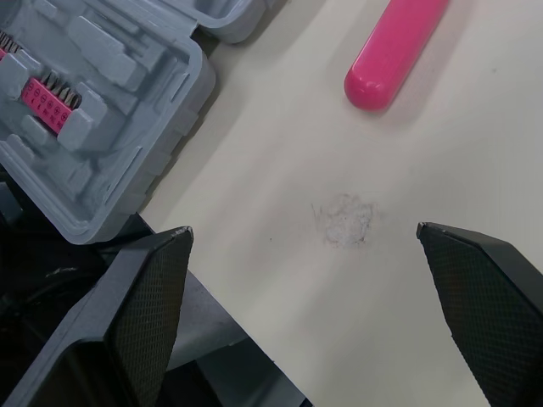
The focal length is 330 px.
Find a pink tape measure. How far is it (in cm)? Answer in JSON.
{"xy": [377, 74], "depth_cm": 12.8}
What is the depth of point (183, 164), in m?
0.175
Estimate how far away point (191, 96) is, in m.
0.156
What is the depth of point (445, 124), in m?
0.136
